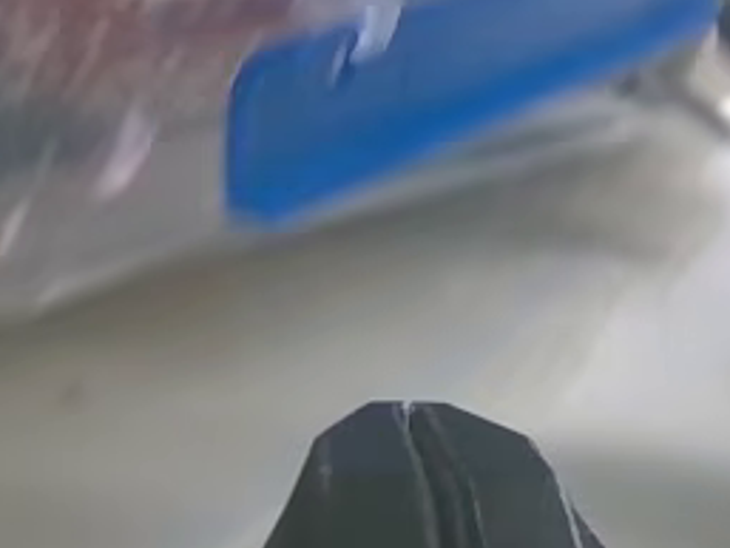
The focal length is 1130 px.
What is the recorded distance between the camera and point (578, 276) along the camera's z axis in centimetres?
23.9

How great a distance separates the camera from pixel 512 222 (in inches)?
9.76

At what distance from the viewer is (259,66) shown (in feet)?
0.459

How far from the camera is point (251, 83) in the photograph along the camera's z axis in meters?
0.140

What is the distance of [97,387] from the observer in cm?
16.4

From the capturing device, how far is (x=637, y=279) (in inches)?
9.64

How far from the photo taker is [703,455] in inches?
8.00
